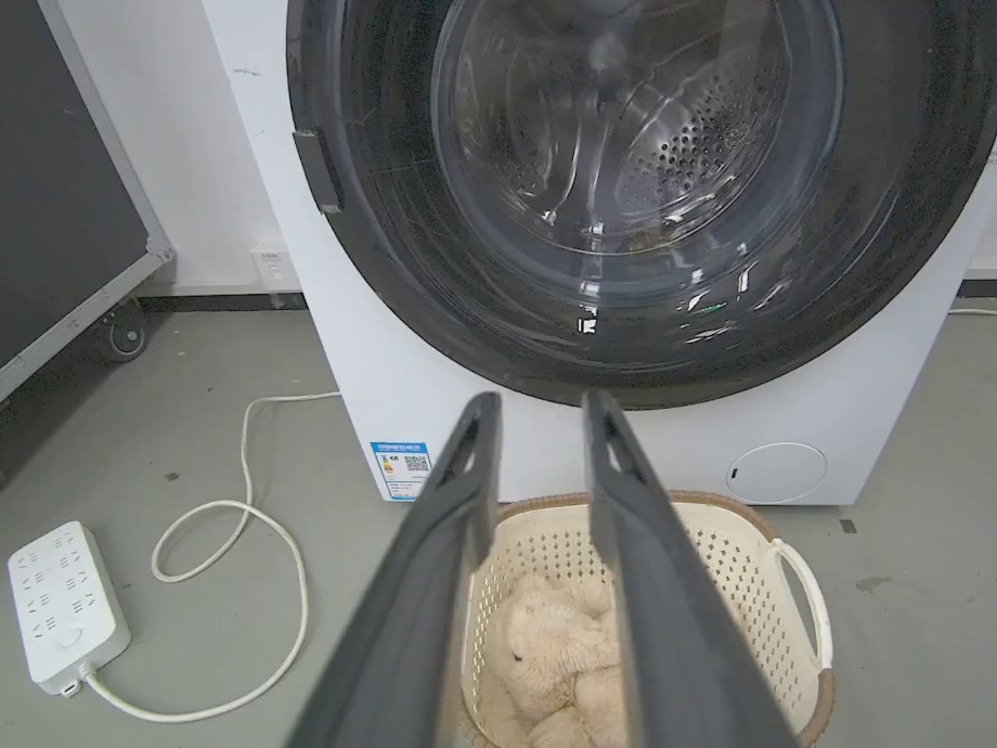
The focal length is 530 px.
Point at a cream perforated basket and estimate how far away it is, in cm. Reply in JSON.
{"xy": [543, 545], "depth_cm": 56.2}
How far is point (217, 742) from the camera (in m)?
0.518
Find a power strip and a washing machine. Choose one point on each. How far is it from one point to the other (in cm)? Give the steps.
Power strip: at (76, 635), depth ~ 58.6 cm
Washing machine: at (639, 198), depth ~ 47.7 cm
Offset across the image ~ 77.7 cm
Depth offset = 58.6 - 47.7 = 10.9 cm
Total distance = sqrt(offset across the image**2 + depth offset**2) = sqrt(77.7**2 + 10.9**2) = 78.5 cm
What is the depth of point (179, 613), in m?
0.632
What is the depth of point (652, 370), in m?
0.484
